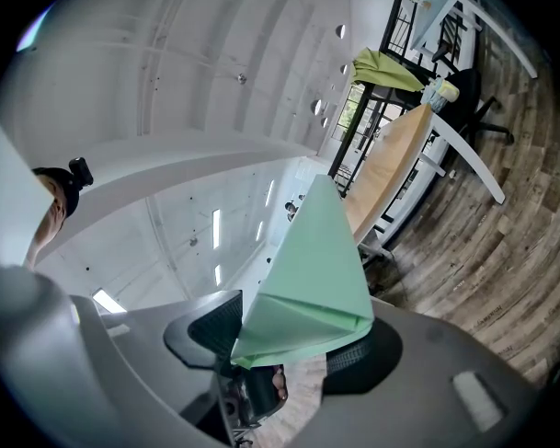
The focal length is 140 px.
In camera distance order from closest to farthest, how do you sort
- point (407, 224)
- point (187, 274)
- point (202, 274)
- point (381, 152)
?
point (381, 152), point (407, 224), point (187, 274), point (202, 274)

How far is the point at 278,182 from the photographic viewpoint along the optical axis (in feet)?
20.264

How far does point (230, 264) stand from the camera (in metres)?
5.867

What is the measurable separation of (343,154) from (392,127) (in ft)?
1.931

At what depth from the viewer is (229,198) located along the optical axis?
4.322m

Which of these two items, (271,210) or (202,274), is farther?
(271,210)

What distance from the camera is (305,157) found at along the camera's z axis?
17.334ft

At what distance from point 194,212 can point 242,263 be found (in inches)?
160.77

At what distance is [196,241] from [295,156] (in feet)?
12.018

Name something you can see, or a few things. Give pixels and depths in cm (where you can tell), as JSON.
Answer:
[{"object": "green board", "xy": [312, 287]}, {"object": "table", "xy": [384, 171], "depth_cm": 56.7}]

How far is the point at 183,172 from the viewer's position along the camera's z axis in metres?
1.059

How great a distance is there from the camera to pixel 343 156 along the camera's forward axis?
1.209m

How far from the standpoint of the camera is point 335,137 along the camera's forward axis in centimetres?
609.2

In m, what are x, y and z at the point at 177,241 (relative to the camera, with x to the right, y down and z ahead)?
(-2.528, 0.427, 2.965)

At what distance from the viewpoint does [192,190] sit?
291.4 cm

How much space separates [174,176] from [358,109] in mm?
1732

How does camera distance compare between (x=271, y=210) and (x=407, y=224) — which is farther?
(x=271, y=210)

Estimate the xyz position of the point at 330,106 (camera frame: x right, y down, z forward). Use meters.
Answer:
(2.336, -5.530, 5.128)
